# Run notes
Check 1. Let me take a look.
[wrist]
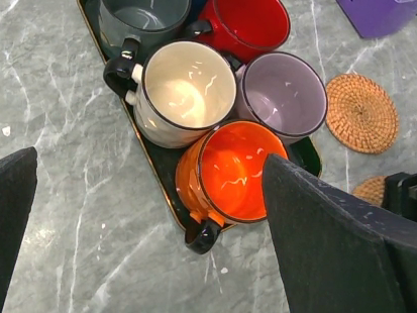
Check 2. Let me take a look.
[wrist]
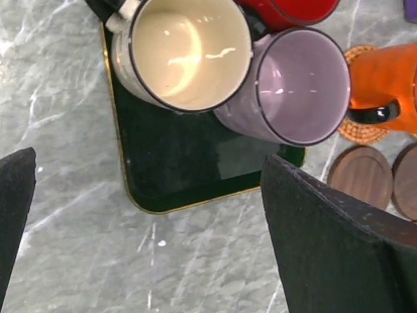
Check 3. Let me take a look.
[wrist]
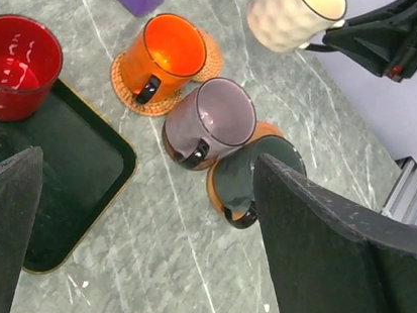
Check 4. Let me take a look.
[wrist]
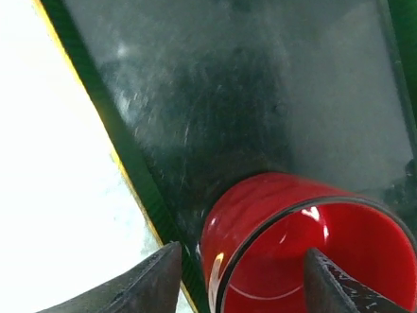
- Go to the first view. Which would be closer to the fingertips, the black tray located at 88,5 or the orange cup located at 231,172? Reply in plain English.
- Of the black tray located at 88,5 and the orange cup located at 231,172, the one the claw is nearest to is the orange cup.
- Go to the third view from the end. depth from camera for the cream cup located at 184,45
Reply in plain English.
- In camera coordinates, the cream cup located at 184,45 has a depth of 0.341 m.
